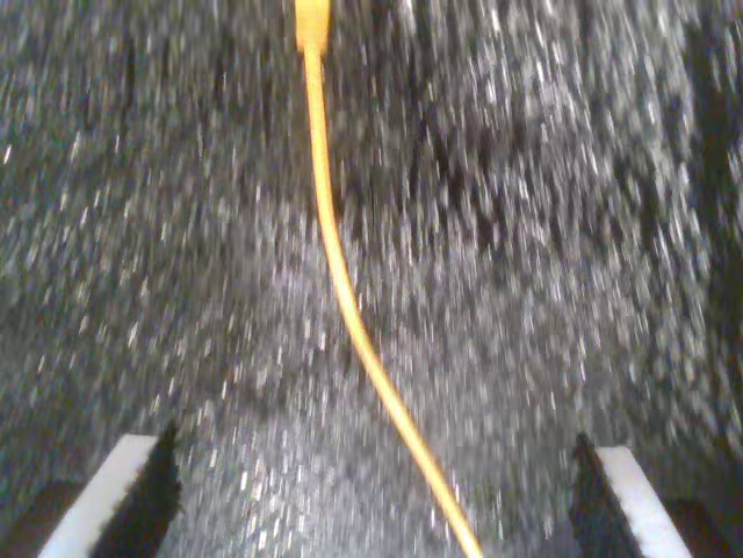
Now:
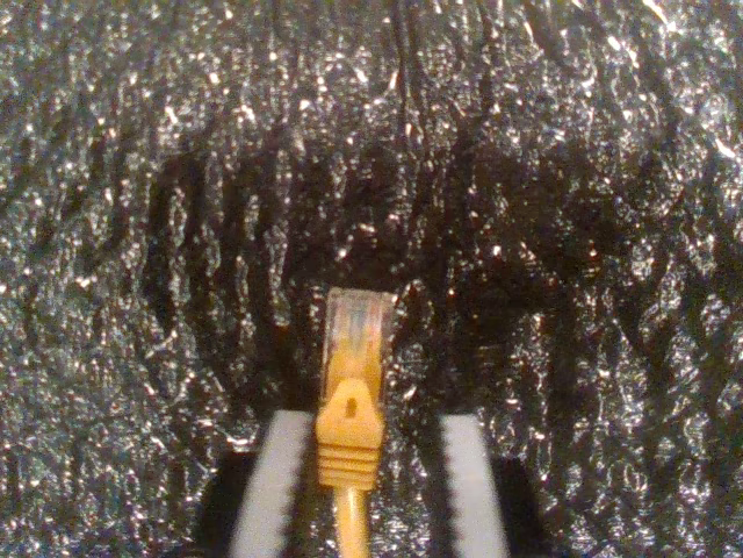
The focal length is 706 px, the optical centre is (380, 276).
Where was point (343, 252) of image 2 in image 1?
out of view
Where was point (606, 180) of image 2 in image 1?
out of view
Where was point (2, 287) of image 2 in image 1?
out of view
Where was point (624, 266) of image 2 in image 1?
out of view
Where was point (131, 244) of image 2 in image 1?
out of view
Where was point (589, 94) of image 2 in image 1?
out of view
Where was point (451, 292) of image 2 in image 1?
out of view
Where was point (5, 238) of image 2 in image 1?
out of view
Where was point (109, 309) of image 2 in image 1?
out of view
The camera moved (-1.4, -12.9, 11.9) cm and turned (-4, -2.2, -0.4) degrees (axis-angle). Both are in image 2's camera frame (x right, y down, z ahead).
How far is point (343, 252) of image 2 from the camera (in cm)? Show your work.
Match in image 1: out of view, so can't triangulate
Estimated depth ~ 13.0 cm
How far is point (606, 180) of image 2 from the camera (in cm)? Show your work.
Match in image 1: out of view, so can't triangulate
Estimated depth ~ 12.7 cm
